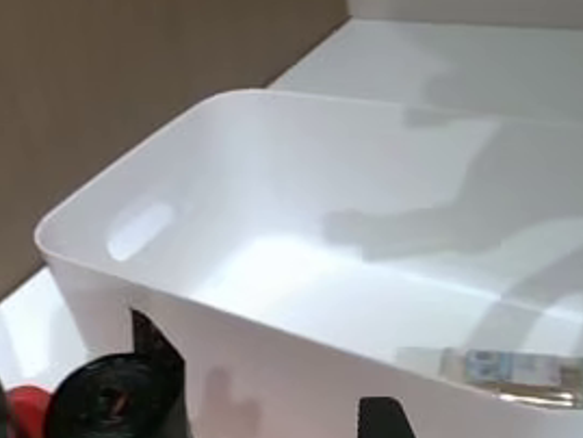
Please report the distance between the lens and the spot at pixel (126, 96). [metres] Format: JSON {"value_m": 0.671}
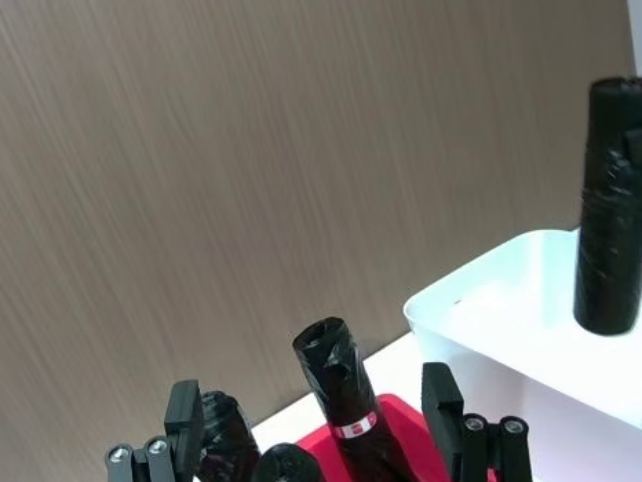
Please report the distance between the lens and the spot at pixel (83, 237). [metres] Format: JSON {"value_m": 0.483}
